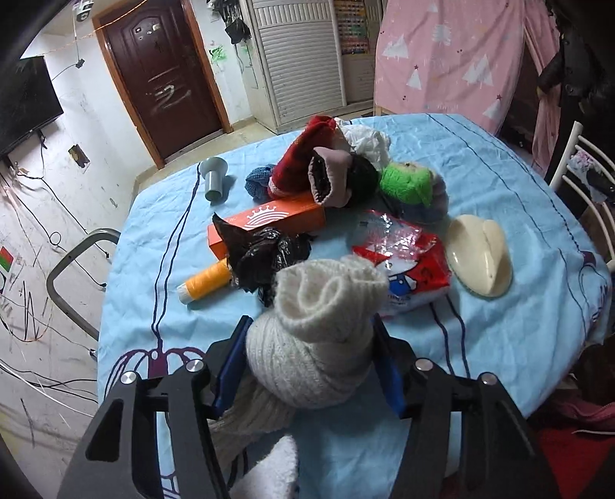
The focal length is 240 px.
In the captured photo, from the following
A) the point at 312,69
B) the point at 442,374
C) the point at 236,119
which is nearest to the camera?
the point at 442,374

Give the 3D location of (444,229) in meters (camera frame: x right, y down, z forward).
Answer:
(0.122, -0.028, 0.189)

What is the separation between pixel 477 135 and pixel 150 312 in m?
0.54

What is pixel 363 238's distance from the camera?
0.17 metres

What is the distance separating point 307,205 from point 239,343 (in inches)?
5.07

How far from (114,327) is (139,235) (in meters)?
0.13

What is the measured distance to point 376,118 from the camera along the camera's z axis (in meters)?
0.34

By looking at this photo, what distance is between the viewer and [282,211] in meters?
0.19

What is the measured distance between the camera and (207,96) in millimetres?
1875

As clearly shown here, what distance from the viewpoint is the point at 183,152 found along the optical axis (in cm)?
216.0

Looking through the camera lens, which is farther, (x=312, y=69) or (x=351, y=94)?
(x=351, y=94)

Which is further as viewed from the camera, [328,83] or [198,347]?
[328,83]

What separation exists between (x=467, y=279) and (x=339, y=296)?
141 mm

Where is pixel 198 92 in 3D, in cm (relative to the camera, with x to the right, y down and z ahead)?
(-115.8, -175.2, 179.4)

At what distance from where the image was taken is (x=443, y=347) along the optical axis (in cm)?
13.6

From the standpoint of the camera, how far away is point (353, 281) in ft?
0.25

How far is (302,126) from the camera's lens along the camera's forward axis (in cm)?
200.6

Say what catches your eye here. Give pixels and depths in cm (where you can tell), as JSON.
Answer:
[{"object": "yellow roll", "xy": [206, 282], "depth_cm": 18.2}, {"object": "orange box", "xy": [269, 223]}, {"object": "grey cup", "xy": [213, 179], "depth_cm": 25.7}, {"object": "rolled white knitted sock", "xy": [319, 326], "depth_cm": 7.1}, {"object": "crumpled black plastic bag", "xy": [269, 253], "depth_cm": 14.2}, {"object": "red Hello Kitty tissue pack", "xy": [404, 261], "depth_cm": 14.4}]
